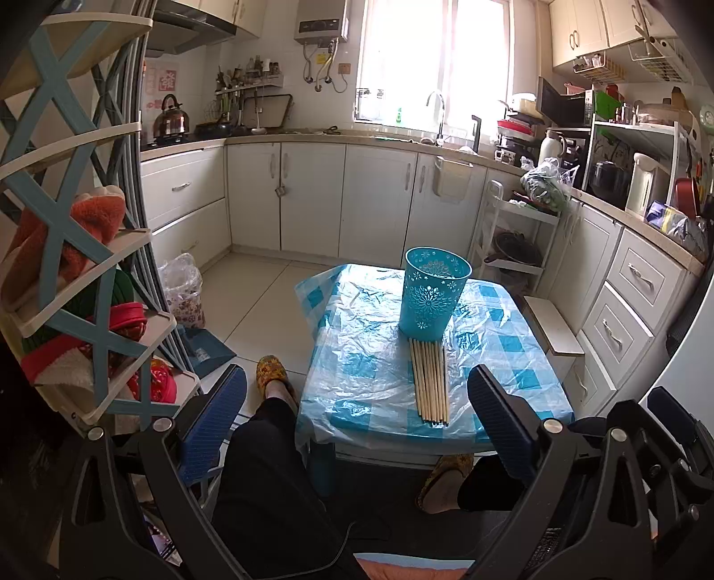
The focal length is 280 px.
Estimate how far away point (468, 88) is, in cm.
142.5
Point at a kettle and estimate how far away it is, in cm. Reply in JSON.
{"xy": [172, 122], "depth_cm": 108.0}
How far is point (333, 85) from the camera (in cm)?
152.7
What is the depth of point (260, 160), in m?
1.375
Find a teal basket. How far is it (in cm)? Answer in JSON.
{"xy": [442, 287], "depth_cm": 45.5}
